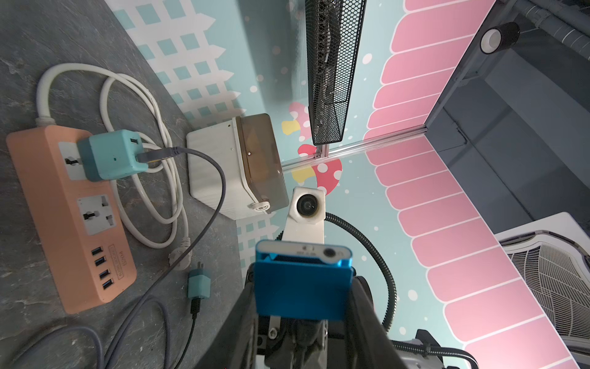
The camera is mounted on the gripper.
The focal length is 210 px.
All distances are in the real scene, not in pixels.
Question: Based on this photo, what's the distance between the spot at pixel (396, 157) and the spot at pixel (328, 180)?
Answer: I'd say 0.326 m.

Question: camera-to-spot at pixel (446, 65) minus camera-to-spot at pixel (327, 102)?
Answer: Depth difference is 0.237 m.

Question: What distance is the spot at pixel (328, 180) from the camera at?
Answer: Roughly 0.900 m from the viewpoint.

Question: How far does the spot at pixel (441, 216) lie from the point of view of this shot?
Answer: About 0.793 m from the camera.

